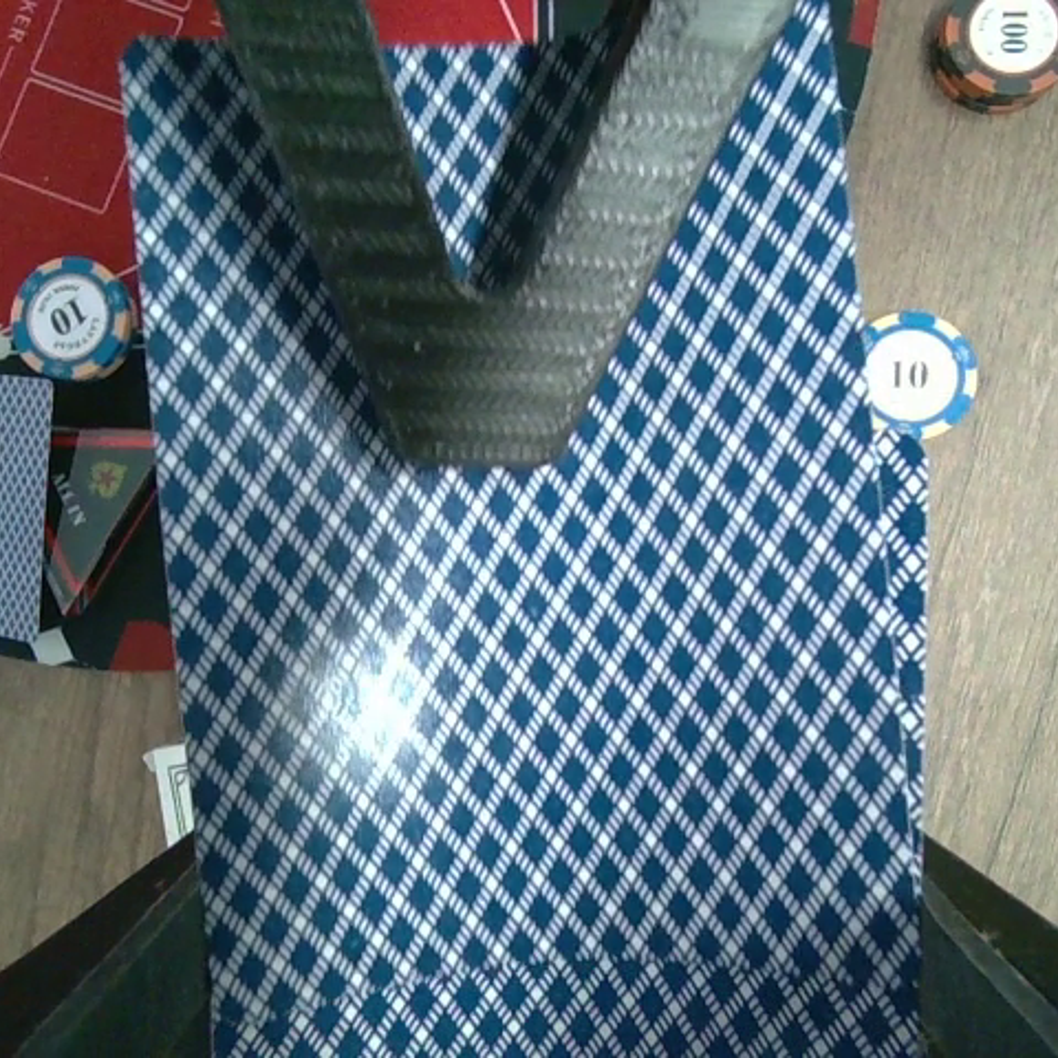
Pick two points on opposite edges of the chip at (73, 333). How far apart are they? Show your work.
Physical span ≈ 4.0 cm
Edges: (73, 256), (73, 380)
Apparent span = 380 - 256 = 124 px
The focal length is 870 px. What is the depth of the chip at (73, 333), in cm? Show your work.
Distance = focal length * physical span / apparent span = 870 * 4.0 / 124 = 28.1 cm
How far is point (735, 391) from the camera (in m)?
0.070
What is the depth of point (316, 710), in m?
0.072
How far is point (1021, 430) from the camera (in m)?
0.262
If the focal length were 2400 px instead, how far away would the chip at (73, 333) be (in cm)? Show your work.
Distance = focal length * physical span / apparent span = 2400 * 4.0 / 124 = 77.4 cm
